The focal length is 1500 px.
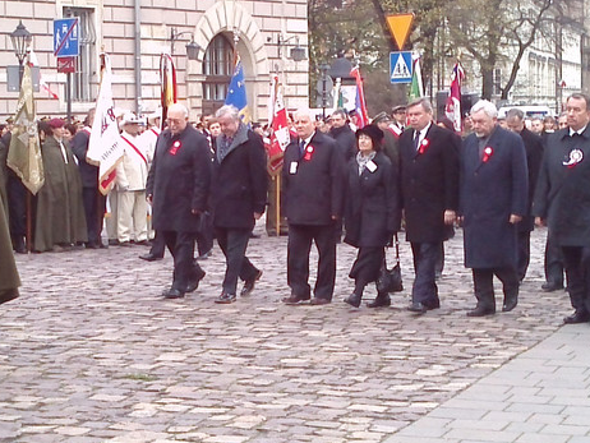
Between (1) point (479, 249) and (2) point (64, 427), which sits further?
(1) point (479, 249)

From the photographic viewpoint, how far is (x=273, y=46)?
38.9 meters

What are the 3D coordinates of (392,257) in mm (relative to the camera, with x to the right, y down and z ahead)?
(1305, 477, 20088)

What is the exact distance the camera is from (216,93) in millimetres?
38021

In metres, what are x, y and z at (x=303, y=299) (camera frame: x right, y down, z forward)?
(0.08, 0.74, 14.36)

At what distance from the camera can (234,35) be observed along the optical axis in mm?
37592

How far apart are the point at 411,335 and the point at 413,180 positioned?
6.75 ft

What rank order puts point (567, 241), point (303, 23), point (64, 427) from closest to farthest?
point (64, 427) → point (567, 241) → point (303, 23)

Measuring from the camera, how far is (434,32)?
47.9 metres

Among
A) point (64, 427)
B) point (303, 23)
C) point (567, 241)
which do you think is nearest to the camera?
point (64, 427)

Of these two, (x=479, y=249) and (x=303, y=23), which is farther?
(x=303, y=23)

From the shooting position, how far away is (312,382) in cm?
980

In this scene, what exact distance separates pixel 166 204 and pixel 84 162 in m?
7.48

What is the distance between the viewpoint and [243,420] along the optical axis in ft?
27.8

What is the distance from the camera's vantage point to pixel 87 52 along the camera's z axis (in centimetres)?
3409

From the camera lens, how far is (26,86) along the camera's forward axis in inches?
811

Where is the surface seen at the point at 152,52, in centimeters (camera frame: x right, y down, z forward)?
(-335, -397, 3512)

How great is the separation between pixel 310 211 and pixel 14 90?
1700cm

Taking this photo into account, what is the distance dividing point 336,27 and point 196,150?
126 ft

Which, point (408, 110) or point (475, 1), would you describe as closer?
point (408, 110)

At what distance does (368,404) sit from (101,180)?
1247 cm

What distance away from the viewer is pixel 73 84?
33.6m

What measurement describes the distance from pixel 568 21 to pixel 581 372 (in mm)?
49363
